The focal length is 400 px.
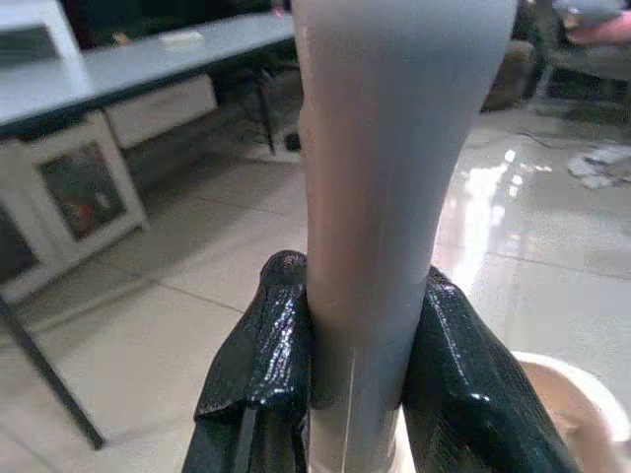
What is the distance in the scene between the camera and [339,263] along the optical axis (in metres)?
0.061

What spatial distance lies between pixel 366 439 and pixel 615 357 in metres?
1.026

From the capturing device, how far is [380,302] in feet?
0.205

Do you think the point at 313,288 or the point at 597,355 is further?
the point at 597,355

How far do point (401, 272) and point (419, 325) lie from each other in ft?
0.057

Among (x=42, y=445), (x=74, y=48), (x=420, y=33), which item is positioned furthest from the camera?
(x=74, y=48)

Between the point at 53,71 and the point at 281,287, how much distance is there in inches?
42.93

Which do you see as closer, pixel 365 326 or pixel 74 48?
pixel 365 326

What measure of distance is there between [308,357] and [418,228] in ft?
0.082

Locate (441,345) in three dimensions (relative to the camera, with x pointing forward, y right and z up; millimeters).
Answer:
(67, 20, -18)

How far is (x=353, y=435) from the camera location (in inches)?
3.16

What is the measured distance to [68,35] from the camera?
1.177 m

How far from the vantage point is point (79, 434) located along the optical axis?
85.9 centimetres

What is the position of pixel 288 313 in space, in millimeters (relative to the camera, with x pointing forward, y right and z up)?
(65, -5, -12)

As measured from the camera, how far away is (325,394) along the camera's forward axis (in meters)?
0.072

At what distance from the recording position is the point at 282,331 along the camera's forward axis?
0.198 ft

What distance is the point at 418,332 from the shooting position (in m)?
0.073
